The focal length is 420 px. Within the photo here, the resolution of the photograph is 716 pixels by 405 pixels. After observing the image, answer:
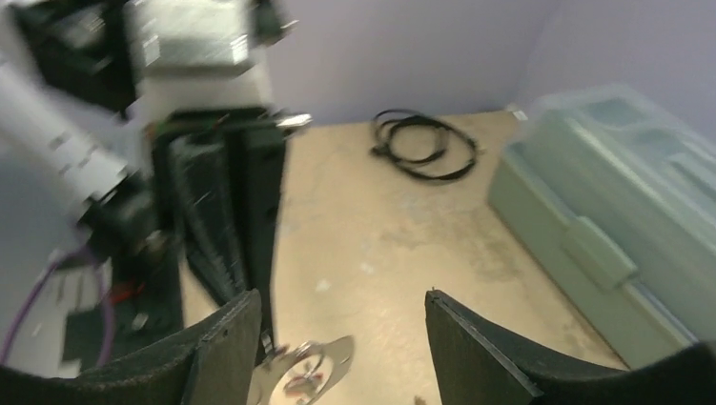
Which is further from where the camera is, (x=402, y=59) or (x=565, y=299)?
(x=402, y=59)

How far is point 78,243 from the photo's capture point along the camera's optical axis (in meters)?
0.542

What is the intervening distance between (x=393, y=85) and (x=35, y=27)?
635 mm

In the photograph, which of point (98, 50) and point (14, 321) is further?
point (14, 321)

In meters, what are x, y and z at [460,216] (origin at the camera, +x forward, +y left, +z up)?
(0.691, -0.168, -0.024)

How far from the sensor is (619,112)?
0.587m

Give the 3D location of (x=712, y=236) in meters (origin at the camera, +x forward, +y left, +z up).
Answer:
(0.443, -0.377, -0.037)

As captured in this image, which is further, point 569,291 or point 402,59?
point 402,59

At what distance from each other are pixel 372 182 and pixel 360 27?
0.863 feet

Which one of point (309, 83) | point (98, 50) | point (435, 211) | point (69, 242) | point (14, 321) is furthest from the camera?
point (309, 83)

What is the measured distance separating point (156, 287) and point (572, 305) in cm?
57.7

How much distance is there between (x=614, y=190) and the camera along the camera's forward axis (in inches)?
20.27

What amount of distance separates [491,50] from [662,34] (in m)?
0.284

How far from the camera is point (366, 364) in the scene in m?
0.501

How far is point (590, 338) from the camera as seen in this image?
574mm

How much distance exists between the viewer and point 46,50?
25.7 centimetres

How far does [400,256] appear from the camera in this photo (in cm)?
61.7

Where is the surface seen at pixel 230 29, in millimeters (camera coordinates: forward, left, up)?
(152, 47, 64)

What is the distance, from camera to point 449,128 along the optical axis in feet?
2.746

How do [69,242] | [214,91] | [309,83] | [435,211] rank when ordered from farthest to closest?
1. [309,83]
2. [435,211]
3. [69,242]
4. [214,91]

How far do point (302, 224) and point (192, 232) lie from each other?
43.3 cm

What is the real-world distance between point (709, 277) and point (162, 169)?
538 millimetres

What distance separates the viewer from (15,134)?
0.383 m
